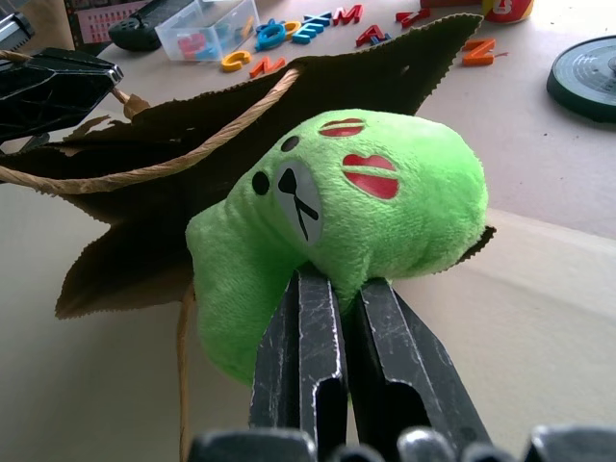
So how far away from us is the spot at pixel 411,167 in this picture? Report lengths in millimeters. 86 mm.
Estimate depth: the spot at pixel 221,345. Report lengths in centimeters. 11.1 cm.
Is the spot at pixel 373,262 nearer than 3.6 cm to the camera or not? No.
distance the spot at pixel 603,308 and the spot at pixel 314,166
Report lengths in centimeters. 21.2 cm.
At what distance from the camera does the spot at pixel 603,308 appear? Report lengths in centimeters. 20.8 cm.
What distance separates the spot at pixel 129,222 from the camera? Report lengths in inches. 7.9 in.
